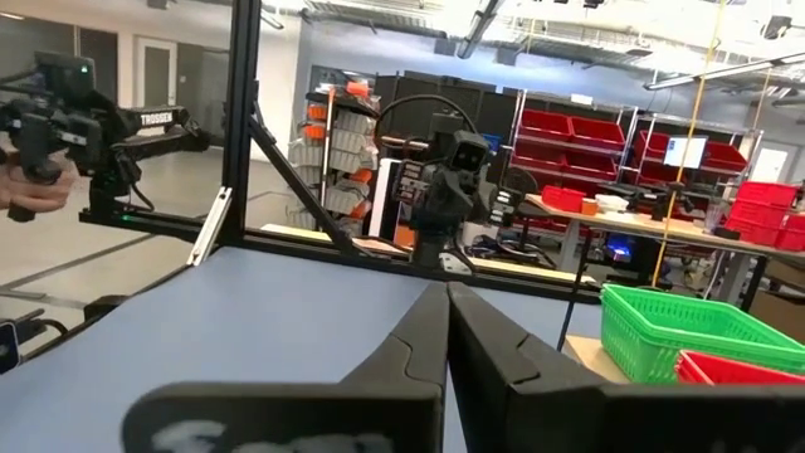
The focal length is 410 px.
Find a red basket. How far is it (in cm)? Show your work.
Pixel: (599, 134)
Endpoints: (571, 129), (623, 137)
Apparent size = sqrt((623 - 571)^2 + (137 - 129)^2) = 53 px
Real size ≈ 47.5 cm
Depth = focal length * real size / apparent size = 410 * 47.5 / 53 = 367.5 cm
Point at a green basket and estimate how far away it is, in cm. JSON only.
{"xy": [642, 346], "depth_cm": 37.5}
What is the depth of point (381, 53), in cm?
422.6
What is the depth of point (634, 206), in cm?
251.2
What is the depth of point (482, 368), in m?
0.07
